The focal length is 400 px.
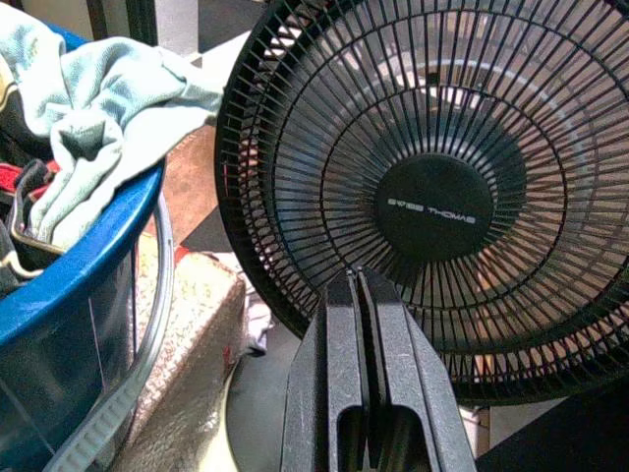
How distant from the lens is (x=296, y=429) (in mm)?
65

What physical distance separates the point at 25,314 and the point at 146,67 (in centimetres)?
13.8

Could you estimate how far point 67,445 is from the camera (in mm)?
217

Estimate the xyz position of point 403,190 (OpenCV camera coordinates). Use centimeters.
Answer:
(6.1, -2.8, 27.2)

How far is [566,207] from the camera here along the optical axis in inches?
9.68

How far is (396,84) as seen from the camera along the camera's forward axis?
0.248 meters

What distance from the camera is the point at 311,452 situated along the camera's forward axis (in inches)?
2.45

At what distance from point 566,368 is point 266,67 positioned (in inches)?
11.50

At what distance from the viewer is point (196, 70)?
212mm

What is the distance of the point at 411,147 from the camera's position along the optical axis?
261 millimetres

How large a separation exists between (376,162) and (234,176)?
0.381ft

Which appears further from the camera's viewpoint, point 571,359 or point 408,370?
point 571,359

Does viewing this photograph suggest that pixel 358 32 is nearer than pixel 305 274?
Yes

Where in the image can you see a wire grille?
[432,206]

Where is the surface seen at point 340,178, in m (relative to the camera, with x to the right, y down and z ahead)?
(0.019, -0.039, 0.293)

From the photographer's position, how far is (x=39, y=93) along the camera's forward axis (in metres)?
0.207

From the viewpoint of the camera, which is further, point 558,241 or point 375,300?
point 558,241

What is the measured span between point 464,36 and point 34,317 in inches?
9.49
